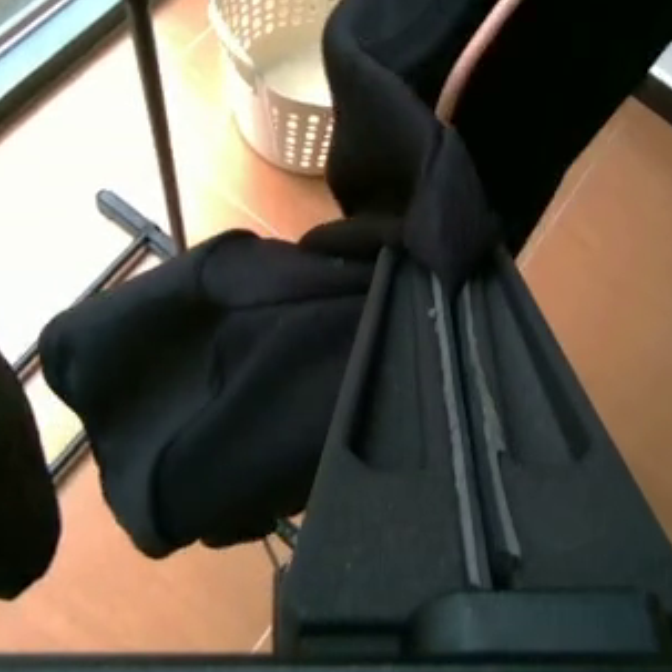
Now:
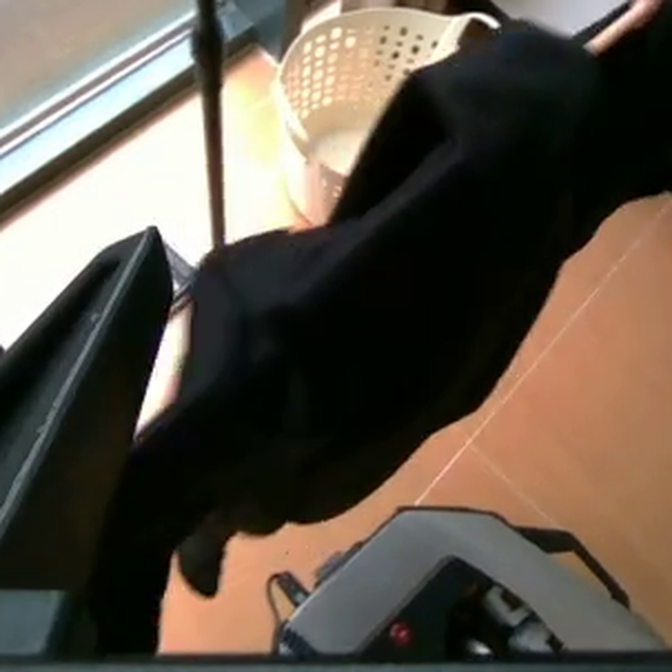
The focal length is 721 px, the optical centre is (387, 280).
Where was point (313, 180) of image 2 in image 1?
[263, 109]
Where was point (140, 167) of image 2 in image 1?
[78, 116]
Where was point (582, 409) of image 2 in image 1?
[562, 322]
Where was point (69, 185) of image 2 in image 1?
[3, 142]
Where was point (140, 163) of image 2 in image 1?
[77, 112]
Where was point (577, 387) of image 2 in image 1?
[556, 301]
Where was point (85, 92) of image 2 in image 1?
[6, 39]
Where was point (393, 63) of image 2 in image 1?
out of view
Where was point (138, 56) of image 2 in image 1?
out of view
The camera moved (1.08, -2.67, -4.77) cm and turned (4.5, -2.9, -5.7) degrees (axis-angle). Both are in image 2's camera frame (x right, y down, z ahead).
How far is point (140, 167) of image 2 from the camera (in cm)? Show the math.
Match in image 1: (78, 116)
Lens distortion: small
Corrected for the turn = (78, 116) rotated by (-4.5, 2.9, 5.7) degrees = (139, 150)
Shift in y = 150 - 167 = -17 px
Pixels from centre = 150 - 280 = -130 px
Depth = (focal length * move down - pixels from centre * move ahead) / shift = (721 * (-2.67) - (-130) * (-4.77)) / (-17) = (-1925.07 - 620.1) / (-17) = -2545.17 / (-17) = 149.7 cm
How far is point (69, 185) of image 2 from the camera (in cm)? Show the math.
Match in image 1: (3, 142)
Lens distortion: small
Corrected for the turn = (3, 142) rotated by (-4.5, 2.9, 5.7) degrees = (65, 168)
Shift in y = 168 - 185 = -17 px
Pixels from centre = 168 - 280 = -112 px
Depth = (focal length * move down - pixels from centre * move ahead) / shift = (721 * (-2.67) - (-112) * (-4.77)) / (-17) = (-1925.07 - 534.24) / (-17) = -2459.31 / (-17) = 144.7 cm
